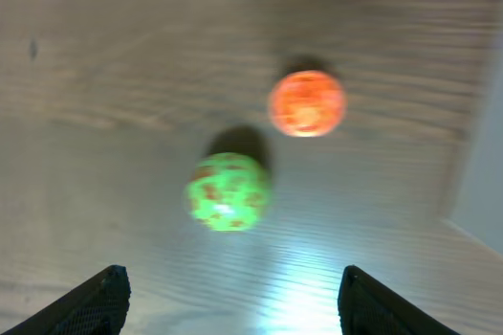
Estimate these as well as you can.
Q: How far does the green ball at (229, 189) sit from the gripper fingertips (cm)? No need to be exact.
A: 14
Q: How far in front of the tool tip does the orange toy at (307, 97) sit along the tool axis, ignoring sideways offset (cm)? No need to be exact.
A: 18
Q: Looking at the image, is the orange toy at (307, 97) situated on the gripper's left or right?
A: right
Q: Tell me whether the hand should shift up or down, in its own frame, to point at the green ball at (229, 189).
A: down
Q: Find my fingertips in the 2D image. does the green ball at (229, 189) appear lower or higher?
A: higher
